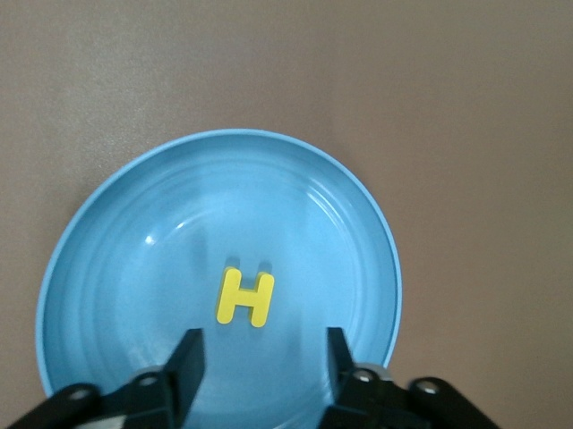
(1) Is the blue plate at pixel (108,232) located at the right of the gripper, in this picture?
Solution: No
(2) Along the gripper frame's vertical axis, how far is the blue plate at pixel (108,232) from where the gripper points?
Solution: Up 2.0 in
(3) Tell me the distance from the viewpoint to the blue plate at pixel (108,232).
Solution: 6.8 in
